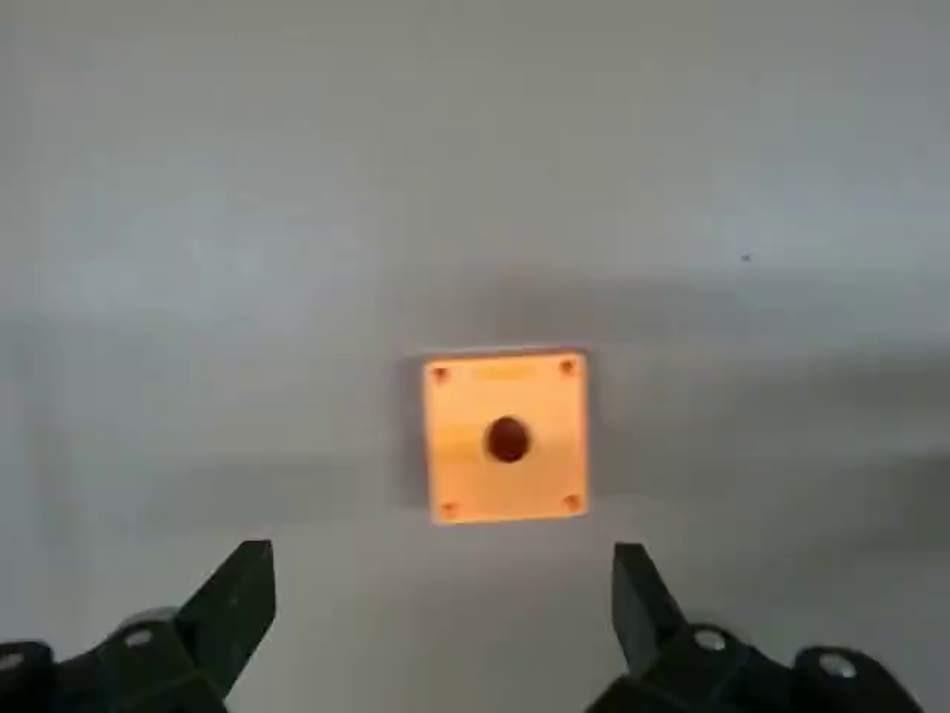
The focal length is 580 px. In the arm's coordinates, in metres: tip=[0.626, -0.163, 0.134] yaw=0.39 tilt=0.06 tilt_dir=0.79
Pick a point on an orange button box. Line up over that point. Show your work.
Orange button box: at (505, 438)
Where the gripper would land: (451, 451)
Error right in the image ≈ 0.025 m
Error up in the image ≈ 0.005 m
Image right, in the arm's axes = (cos(yaw), sin(yaw)) = (cos(0.39), sin(0.39)) = (0.925, 0.380)
Image up, in the arm's axes = (-sin(yaw), cos(yaw)) = (-0.380, 0.925)
Move = error right * image right + error up * image up = 0.025 * (0.925, 0.380) + 0.005 * (-0.380, 0.925) = (0.021, 0.014) m
New position = tip + move = (0.626, -0.163) + (0.021, 0.014) = (0.647, -0.149) m
Distance to move = sqrt(0.021^2 + 0.014^2) = 0.025 m
Already lined up (within 0.02 m)? 0.025 >= 0.02, so no
